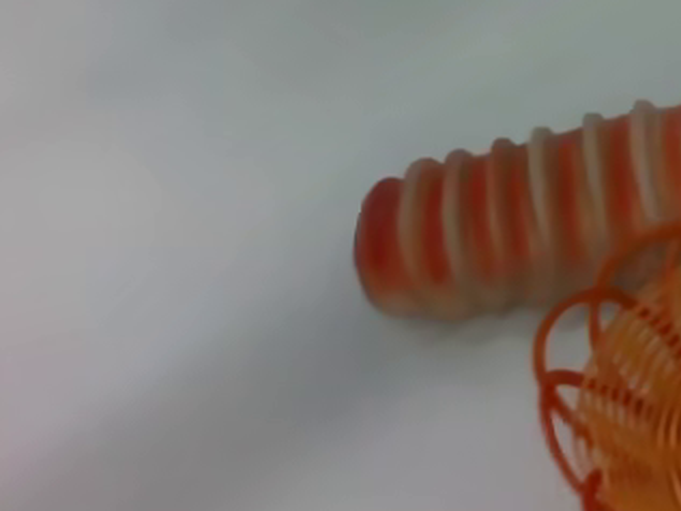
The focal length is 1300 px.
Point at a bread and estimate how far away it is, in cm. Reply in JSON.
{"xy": [563, 200], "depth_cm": 41.8}
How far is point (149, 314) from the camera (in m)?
0.502
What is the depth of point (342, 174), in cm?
52.6
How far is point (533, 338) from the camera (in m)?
0.421
